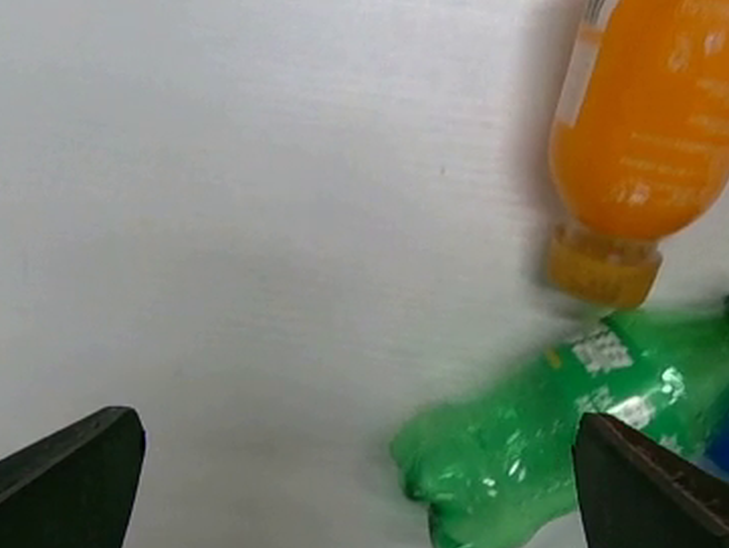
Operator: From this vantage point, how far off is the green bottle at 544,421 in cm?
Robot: ~27.5 cm.
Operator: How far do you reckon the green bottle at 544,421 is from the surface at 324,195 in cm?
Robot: ~12.0 cm.
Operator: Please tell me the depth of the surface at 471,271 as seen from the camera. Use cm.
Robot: ~31.7 cm.
